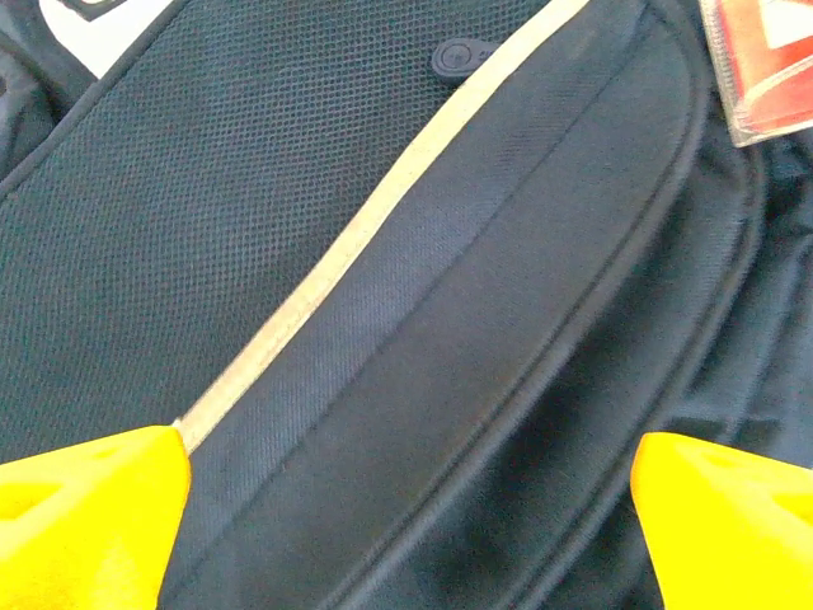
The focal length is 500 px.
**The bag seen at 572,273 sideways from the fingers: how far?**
Just about 1.5 in right.

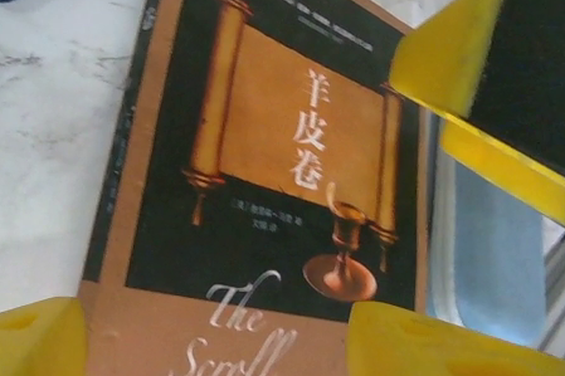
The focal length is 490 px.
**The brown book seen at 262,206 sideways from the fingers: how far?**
Just about 0.6 in right.

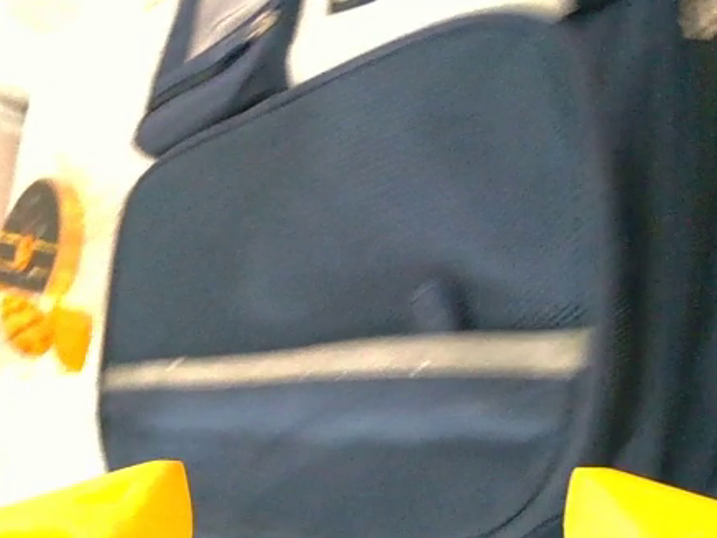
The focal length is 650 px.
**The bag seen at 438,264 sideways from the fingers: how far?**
Just about 0.7 in right.

